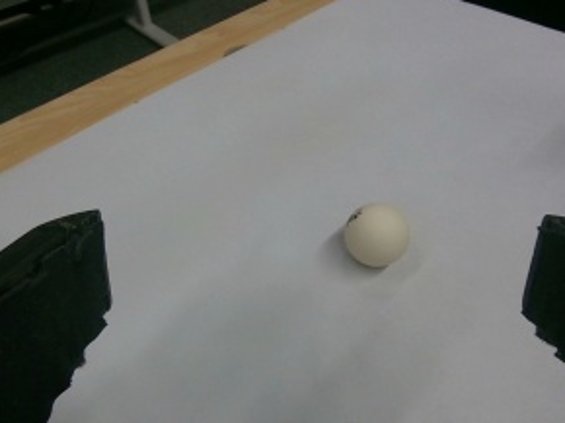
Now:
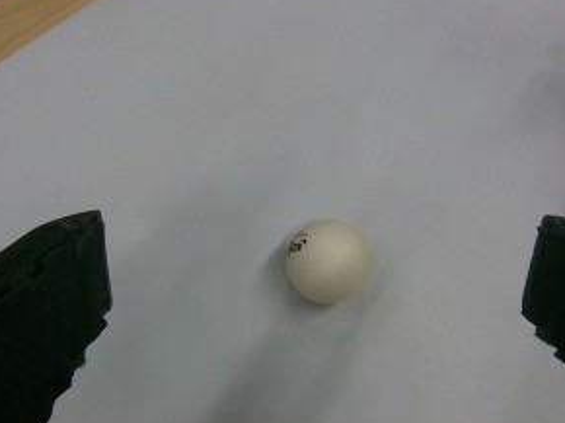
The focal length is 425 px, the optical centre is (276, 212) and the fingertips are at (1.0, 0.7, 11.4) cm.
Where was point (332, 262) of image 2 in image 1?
[379, 231]
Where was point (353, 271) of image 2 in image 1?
[395, 240]
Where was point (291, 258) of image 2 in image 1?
[348, 226]
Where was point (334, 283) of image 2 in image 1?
[379, 246]
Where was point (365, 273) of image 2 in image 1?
[404, 244]
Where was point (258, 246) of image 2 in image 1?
[321, 228]
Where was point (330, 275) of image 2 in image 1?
[376, 240]
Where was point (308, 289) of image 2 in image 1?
[358, 251]
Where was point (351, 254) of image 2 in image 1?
[395, 228]
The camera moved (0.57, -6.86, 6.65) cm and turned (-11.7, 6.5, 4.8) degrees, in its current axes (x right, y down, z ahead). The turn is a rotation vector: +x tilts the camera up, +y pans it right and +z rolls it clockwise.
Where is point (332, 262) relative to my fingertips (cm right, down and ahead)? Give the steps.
Match in image 1: (379, 231)
Lens distortion: small
With the camera's turn undone = (379, 231) rotated by (11.7, -6.5, -4.8) degrees = (328, 137)
Disparity in y = 137 - 262 = -125 px
Pixels from centre = 137 - 212 = -75 px
Depth = (focal length * move down - pixels from centre * move ahead) / disparity = (425 * (-6.86) - (-75) * 6.65) / (-125) = (-2915.5 - (-498.75)) / (-125) = -2416.75 / (-125) = 19.3 cm
Right of the camera = (x - centre x) * depth / focal length = (332 - 276) * 19.3 / 425 = 2.5 cm
Down from the camera = (y - centre y) * depth / focal length = (262 - 212) * 19.3 / 425 = 2.3 cm
Offset = (right, down, depth) - fingertips = (2.5, 2.3, 19.3) - (1.0, 0.7, 11.4) = (1.5, 1.6, 7.9) cm
Would closing now pinch that exact spot? no
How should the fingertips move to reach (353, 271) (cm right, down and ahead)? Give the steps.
Match in image 1: (395, 240)
Lens distortion: small
With the camera's turn undone = (395, 240) rotated by (11.7, -6.5, -4.8) degrees = (343, 145)
Disparity in y = 145 - 271 = -126 px
Pixels from centre = 145 - 212 = -67 px
Depth = (focal length * move down - pixels from centre * move ahead) / disparity = (425 * (-6.86) - (-67) * 6.65) / (-126) = (-2915.5 - (-445.55)) / (-126) = -2469.95 / (-126) = 19.6 cm
Right of the camera = (x - centre x) * depth / focal length = (353 - 276) * 19.6 / 425 = 3.6 cm
Down from the camera = (y - centre y) * depth / focal length = (271 - 212) * 19.6 / 425 = 2.7 cm
Offset = (right, down, depth) - fingertips = (3.6, 2.7, 19.6) - (1.0, 0.7, 11.4) = (2.6, 2.0, 8.2) cm
Would closing now pinch that exact spot? no
